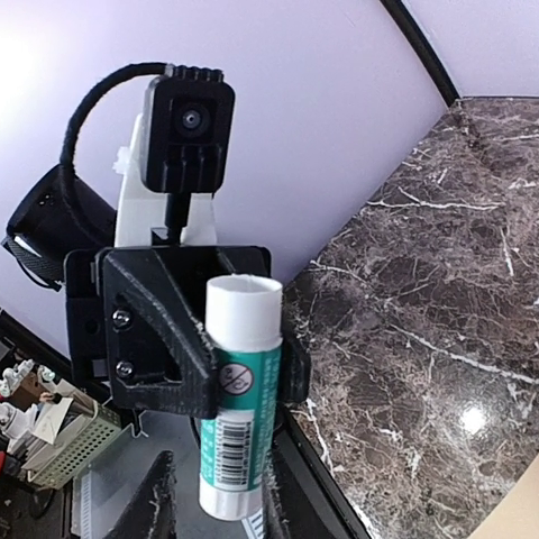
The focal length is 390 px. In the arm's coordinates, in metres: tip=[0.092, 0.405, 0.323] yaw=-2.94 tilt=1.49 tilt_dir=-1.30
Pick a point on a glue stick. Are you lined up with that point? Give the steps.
Glue stick: at (241, 302)
Where the gripper would land if lowered vertically: below the image
Error right in the image ~ 0.028 m
Error up in the image ~ 0.027 m
Image right, in the arm's axes = (cos(yaw), sin(yaw)) = (cos(-2.94), sin(-2.94)) = (-0.980, -0.200)
Image up, in the arm's axes = (-sin(yaw), cos(yaw)) = (0.200, -0.980)
Move = error right * image right + error up * image up = 0.028 * (-0.980, -0.200) + 0.027 * (0.200, -0.980) = (-0.022, -0.032) m
Goal = tip + move = (0.092, 0.405) + (-0.022, -0.032) = (0.070, 0.373) m
Distance to move = sqrt((-0.022)**2 + (-0.032)**2) = 0.039 m
Lined up (within 0.02 m)? 0.039 >= 0.02, so no
